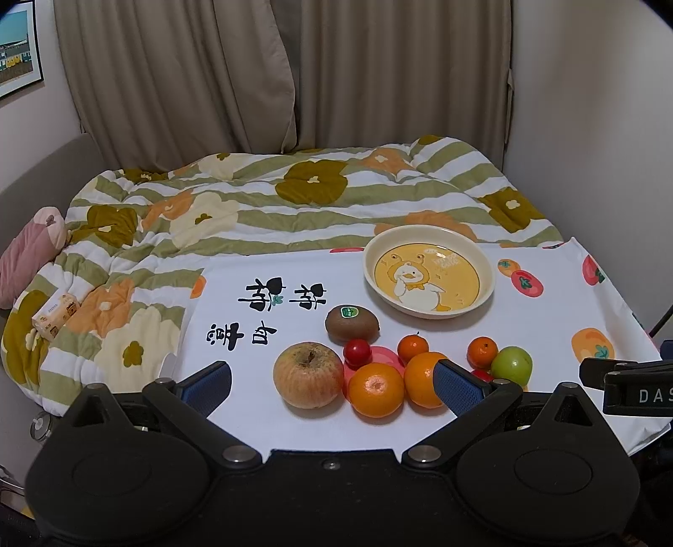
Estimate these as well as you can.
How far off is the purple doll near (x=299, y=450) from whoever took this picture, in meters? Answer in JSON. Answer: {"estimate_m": null}
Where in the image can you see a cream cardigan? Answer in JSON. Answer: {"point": null}
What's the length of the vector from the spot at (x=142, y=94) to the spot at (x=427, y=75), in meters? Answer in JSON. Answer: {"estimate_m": 1.346}
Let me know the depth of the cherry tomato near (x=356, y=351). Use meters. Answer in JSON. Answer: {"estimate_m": 0.354}
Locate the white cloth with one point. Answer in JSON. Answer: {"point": [421, 429]}
